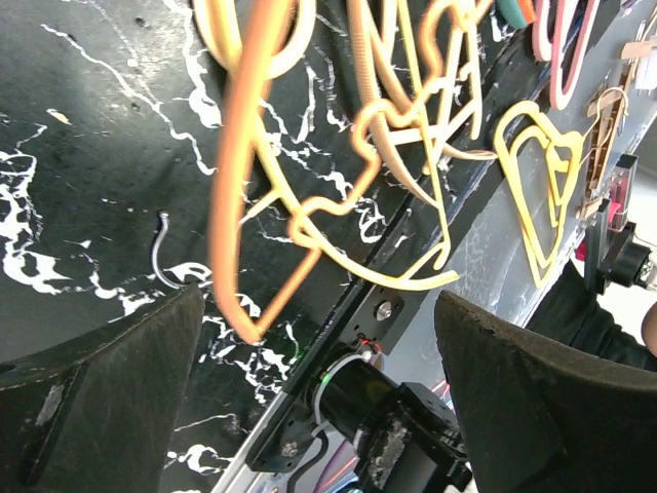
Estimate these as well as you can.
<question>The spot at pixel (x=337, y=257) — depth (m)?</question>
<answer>About 0.306 meters.</answer>
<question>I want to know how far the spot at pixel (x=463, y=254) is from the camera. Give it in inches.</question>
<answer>18.4 inches, roughly.</answer>
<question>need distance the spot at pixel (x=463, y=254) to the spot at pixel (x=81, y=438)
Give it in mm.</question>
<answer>Roughly 445 millimeters in a straight line.</answer>
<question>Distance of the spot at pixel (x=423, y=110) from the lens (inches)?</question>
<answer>11.8 inches or so.</answer>
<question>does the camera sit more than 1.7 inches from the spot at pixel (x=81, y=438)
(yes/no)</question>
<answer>Yes</answer>
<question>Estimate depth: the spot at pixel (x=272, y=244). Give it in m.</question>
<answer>It's roughly 0.261 meters from the lens.</answer>
